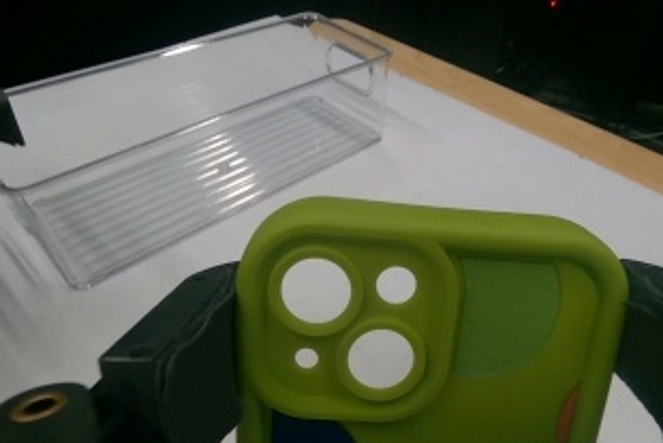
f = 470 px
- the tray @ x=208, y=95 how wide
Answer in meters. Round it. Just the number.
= 0.13
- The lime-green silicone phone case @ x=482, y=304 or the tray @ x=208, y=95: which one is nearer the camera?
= lime-green silicone phone case
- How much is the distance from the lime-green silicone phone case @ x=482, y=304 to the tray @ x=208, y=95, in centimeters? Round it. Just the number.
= 35
